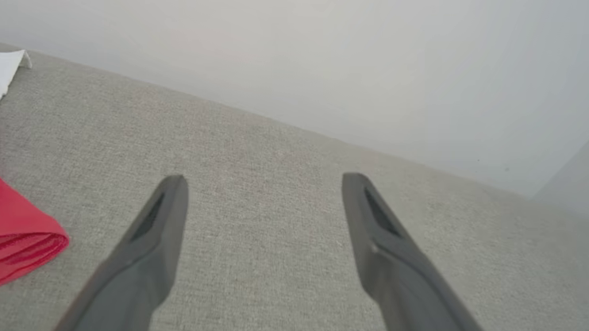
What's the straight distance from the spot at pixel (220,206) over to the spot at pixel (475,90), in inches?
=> approx. 19.7 in
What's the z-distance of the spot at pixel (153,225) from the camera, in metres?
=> approx. 0.085 m
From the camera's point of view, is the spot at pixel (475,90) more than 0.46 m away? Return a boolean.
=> true
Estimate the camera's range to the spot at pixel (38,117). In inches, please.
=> approx. 11.2 in
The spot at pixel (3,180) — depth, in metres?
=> approx. 0.231 m
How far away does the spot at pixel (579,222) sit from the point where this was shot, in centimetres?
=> approx. 48.5 cm
